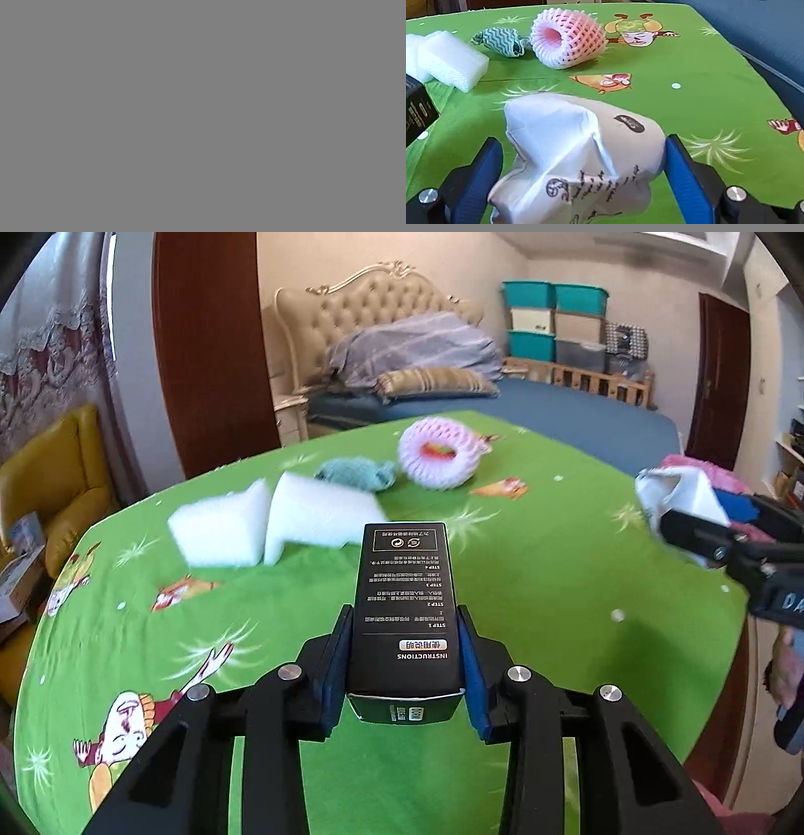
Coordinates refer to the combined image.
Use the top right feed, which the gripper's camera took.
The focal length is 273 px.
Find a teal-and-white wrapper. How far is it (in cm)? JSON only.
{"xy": [499, 42], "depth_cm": 36.7}
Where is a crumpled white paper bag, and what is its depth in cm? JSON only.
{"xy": [579, 170], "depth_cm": 9.2}
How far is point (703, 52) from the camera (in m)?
0.368
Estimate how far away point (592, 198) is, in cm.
9.4
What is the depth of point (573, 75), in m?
0.327
